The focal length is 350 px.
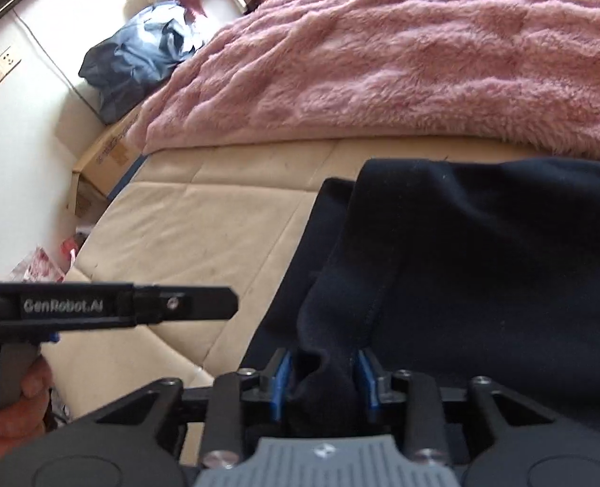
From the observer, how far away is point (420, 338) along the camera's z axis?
14.4 cm

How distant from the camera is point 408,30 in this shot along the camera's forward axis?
0.296 meters

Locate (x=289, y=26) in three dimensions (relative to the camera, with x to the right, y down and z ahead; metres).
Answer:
(-0.019, -0.290, 0.408)

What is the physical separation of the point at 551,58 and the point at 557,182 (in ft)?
0.548

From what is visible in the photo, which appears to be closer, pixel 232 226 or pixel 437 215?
pixel 437 215

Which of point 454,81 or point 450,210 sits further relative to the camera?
point 454,81

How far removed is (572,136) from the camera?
7.24 inches

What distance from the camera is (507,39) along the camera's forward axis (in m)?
0.243

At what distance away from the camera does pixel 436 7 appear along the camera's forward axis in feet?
0.958

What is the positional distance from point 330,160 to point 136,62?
1112 mm

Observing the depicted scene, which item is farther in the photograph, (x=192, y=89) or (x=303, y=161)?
(x=192, y=89)

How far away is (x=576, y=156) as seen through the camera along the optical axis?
0.620ft

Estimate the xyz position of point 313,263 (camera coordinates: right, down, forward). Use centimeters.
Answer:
(0.8, 1.2, 21.0)

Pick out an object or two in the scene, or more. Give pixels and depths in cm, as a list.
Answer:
- pink blanket (425, 49): 27.6 cm
- cardboard box (102, 158): 106.8 cm
- pants (543, 262): 12.8 cm

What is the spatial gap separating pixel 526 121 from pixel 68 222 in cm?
143.2

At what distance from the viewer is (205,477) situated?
4.8 cm

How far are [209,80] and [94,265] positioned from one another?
0.307 metres

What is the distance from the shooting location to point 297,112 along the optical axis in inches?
13.74
